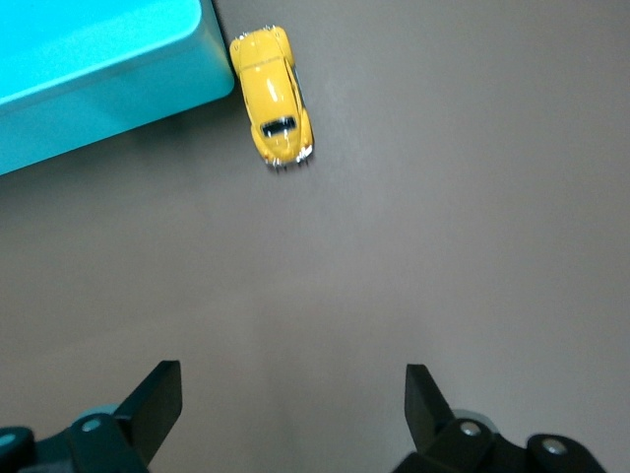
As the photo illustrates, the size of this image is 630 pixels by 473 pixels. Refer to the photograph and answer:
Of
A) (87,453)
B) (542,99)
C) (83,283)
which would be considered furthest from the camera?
(83,283)

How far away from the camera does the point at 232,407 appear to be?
1.025 ft

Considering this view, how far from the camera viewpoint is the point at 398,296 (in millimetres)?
305

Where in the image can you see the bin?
[99, 59]

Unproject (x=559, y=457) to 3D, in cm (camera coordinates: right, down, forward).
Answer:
(5.9, 5.3, 9.2)

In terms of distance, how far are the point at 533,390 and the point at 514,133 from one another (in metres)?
0.204

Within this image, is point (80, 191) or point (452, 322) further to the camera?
point (80, 191)

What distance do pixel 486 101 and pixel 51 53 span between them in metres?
0.372

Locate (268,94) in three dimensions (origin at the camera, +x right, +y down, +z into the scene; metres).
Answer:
(-0.037, -0.109, 0.284)

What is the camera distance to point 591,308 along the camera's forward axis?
29.5 centimetres

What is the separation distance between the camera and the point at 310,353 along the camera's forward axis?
30.9 centimetres

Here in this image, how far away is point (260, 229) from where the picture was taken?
31.5cm

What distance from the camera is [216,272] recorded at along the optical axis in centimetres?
31.6

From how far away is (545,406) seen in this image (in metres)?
0.296

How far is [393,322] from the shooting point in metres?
0.305

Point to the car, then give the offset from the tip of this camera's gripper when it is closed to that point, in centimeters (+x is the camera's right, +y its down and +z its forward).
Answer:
[273,96], offset (-2.3, -17.0, 12.0)

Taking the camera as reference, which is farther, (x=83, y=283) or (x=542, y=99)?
(x=83, y=283)

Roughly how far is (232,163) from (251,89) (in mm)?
62

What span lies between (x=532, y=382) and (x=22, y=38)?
1.690ft
